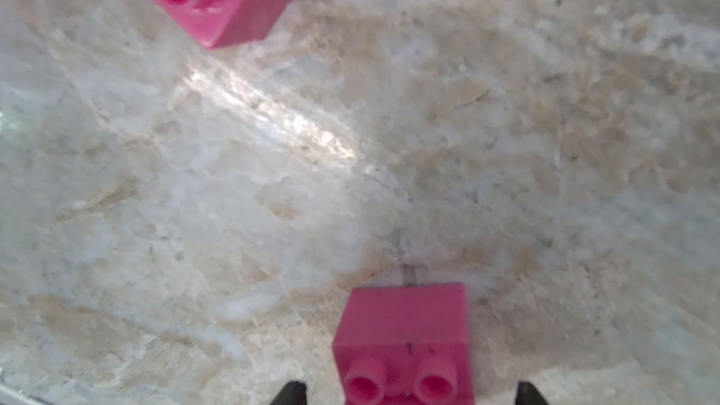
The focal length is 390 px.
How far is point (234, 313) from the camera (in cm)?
11.4
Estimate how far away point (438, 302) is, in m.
0.10
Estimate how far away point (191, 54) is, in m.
0.09
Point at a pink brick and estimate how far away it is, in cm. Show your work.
Location: (400, 341)
Edges: (333, 350), (468, 343)
Size in the image = sqrt((468 - 333)^2 + (350 - 343)^2) = 135 px
Physical size ≈ 3.1 cm
Distance = focal length * physical size / size in the image = 390 * 3.1 / 135 = 9.0 cm
